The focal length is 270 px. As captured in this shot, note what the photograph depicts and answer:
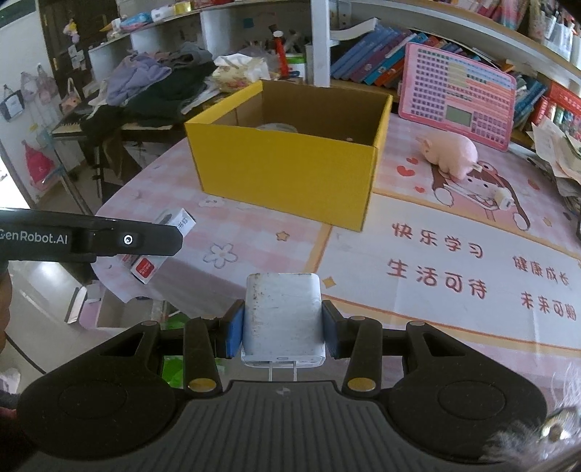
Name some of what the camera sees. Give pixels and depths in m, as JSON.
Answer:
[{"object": "white wall charger", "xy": [282, 316], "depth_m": 0.126}, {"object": "pink keyboard toy", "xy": [458, 98], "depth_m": 0.494}, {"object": "pink plush pig", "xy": [450, 153], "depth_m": 0.373}]

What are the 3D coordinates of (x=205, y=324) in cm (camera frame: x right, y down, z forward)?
(-2.8, 3.0, 9.2)

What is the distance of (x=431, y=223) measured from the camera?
1.090ft

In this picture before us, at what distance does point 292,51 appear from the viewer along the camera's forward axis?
70.3 centimetres

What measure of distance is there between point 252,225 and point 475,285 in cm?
29.1

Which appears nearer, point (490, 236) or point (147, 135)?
point (490, 236)

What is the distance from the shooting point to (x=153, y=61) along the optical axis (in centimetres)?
60.1

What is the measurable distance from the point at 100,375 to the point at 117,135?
798 mm

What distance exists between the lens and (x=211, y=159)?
1.106ft

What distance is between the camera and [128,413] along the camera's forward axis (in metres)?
0.041

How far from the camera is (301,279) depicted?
0.139 m

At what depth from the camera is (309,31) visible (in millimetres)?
735

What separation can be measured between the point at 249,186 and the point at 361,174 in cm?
14.8

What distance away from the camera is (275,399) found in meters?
0.051

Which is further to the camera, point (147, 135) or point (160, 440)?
point (147, 135)

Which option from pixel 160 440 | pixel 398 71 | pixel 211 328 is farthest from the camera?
pixel 398 71

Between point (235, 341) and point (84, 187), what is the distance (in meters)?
2.295

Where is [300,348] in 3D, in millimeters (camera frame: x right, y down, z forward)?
(8, 49, 117)
